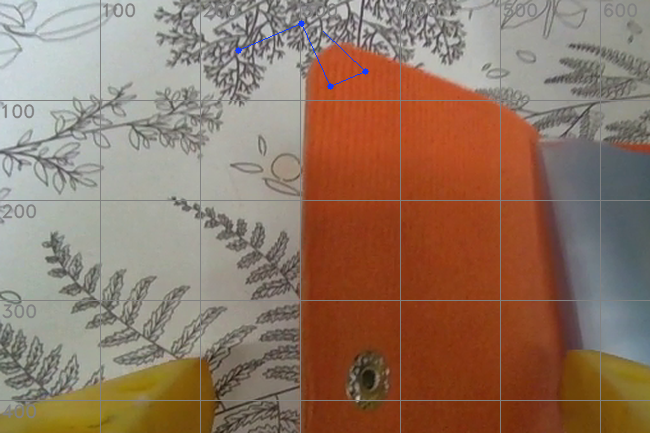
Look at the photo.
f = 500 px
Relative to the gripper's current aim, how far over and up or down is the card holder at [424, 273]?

0.8 centimeters to the right and 1.0 centimeters up.

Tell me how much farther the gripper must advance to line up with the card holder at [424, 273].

2.1 centimeters.

